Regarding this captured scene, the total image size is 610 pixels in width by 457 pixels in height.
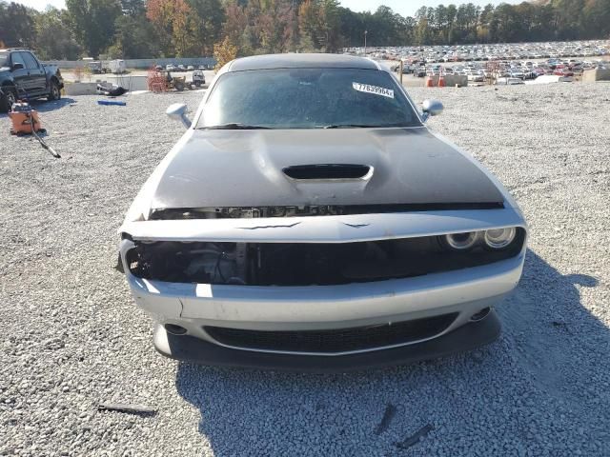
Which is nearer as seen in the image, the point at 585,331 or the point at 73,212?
the point at 585,331

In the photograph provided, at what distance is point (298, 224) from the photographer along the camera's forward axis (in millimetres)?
1749

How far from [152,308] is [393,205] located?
45.8 inches

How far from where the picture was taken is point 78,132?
357 inches

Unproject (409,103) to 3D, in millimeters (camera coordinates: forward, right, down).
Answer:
(3344, 815, -979)

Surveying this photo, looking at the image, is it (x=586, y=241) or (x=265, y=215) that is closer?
(x=265, y=215)

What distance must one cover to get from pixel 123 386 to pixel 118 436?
32 cm

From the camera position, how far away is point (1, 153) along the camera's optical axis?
7383mm

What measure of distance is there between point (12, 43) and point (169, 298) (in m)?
91.4

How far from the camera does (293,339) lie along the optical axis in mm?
2020

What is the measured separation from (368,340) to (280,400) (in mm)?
519

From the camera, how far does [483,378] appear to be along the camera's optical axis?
219 cm

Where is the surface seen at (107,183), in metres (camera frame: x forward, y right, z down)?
(5.68, -2.62, -0.60)

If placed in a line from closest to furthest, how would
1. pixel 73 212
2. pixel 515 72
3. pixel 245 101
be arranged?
1. pixel 245 101
2. pixel 73 212
3. pixel 515 72

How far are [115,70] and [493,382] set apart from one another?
198 feet

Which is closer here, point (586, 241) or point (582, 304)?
point (582, 304)

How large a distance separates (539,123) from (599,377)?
7.98 meters

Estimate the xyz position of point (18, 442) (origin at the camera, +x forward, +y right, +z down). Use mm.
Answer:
(1858, -1243, 929)

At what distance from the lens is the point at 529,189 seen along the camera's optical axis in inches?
199

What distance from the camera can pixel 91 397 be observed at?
2.10m

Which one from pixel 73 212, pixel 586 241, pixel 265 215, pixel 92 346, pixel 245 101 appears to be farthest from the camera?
pixel 73 212

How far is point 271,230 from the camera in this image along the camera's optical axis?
173 centimetres

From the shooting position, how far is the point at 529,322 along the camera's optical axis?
2.65 metres
